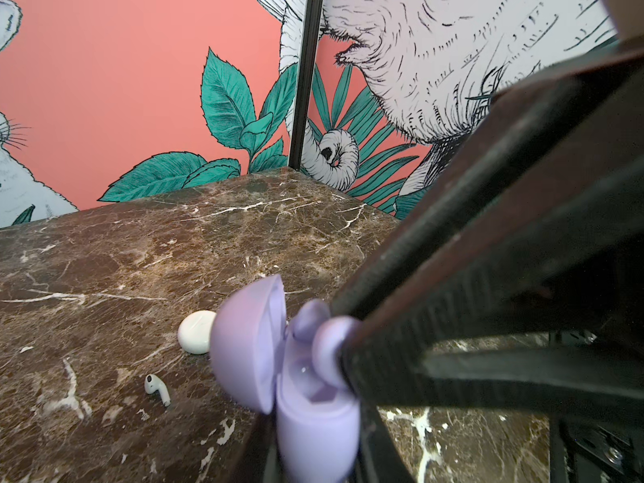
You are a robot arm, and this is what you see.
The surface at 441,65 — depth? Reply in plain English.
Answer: The surface at 441,65 sits 0.597 m from the camera.
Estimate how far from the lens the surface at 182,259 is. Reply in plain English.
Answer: The surface at 182,259 lies at roughly 0.417 m from the camera.
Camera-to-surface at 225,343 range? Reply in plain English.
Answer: The distance from the camera to the surface at 225,343 comes out to 0.067 m.
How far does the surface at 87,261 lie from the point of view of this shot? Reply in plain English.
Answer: From the viewpoint of this photo, the surface at 87,261 is 0.376 m away.
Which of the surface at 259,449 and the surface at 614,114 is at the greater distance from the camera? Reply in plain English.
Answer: Depth comparison of the surface at 259,449 and the surface at 614,114: the farther is the surface at 259,449.
